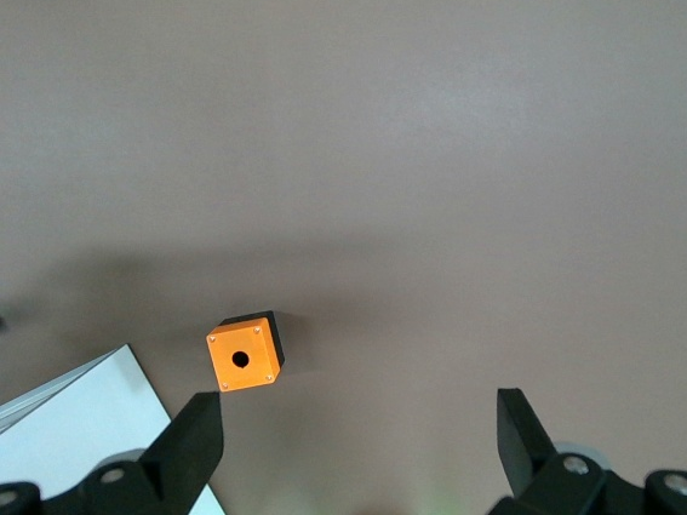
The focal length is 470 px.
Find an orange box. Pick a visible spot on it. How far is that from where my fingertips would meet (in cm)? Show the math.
Where the fingertips would meet: at (359, 396), depth ≈ 16.4 cm
Orange box: at (246, 350), depth ≈ 59.1 cm
Ahead = object depth - fingertip depth = 59.1 - 16.4 = 42.7 cm
Right of the fingertips ≈ -17.1 cm
Down from the fingertips ≈ 9.8 cm
Total distance = √(ahead² + right² + down²) = √(42.7² + (-17.1)² + 9.8²) = 47.0 cm
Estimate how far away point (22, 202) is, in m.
0.630
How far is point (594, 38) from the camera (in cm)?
59.3
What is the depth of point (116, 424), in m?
0.569
